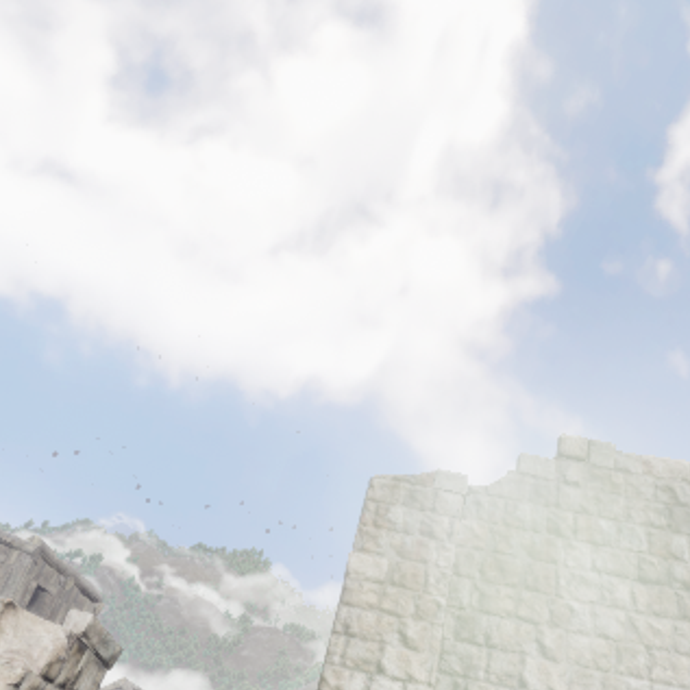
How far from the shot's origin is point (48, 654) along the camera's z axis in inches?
332

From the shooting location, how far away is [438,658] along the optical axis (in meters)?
7.97

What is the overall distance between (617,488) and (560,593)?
187cm

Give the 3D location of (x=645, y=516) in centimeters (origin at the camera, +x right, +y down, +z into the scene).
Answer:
(423, 247, 902)

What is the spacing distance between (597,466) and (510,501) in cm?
147

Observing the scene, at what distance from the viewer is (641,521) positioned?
8982 millimetres

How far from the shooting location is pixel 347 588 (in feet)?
27.5

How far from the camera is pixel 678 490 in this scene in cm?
926

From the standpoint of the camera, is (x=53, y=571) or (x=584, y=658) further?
(x=53, y=571)

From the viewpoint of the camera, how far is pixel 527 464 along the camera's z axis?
31.6 feet

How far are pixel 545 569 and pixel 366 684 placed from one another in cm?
276

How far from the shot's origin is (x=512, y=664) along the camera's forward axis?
7.87 metres

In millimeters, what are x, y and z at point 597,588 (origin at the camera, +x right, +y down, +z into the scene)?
(3311, 3234, 8386)

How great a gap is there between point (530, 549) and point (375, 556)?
209cm

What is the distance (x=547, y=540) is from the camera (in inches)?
350

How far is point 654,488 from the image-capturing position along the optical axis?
931 centimetres

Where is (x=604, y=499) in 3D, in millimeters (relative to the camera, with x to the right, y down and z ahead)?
(3698, 2255, 9243)

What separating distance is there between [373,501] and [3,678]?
15.0ft

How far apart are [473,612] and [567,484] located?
236 centimetres
